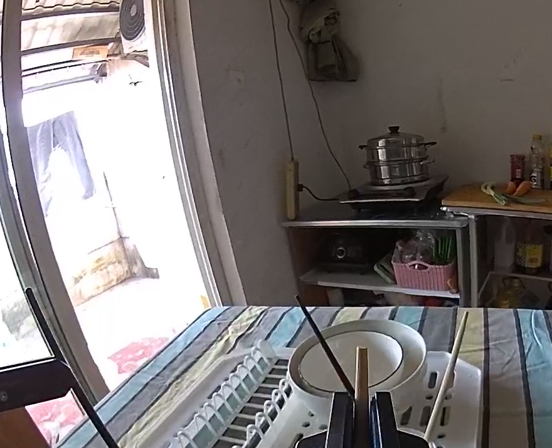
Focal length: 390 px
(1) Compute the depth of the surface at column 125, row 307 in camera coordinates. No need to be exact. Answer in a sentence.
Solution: As far as I can tell, the surface at column 125, row 307 is 3.1 meters from the camera.
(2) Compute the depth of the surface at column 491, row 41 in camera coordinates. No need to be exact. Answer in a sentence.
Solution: As far as I can tell, the surface at column 491, row 41 is 1.3 meters from the camera.
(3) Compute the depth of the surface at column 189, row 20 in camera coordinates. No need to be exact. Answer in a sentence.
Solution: As far as I can tell, the surface at column 189, row 20 is 1.2 meters from the camera.
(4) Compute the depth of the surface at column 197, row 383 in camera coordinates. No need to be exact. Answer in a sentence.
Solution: As far as I can tell, the surface at column 197, row 383 is 0.5 meters from the camera.
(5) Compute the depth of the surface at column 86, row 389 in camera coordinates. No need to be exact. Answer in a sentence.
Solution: As far as I can tell, the surface at column 86, row 389 is 1.0 meters from the camera.
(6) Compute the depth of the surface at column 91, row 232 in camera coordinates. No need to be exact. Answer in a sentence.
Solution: As far as I can tell, the surface at column 91, row 232 is 3.2 meters from the camera.
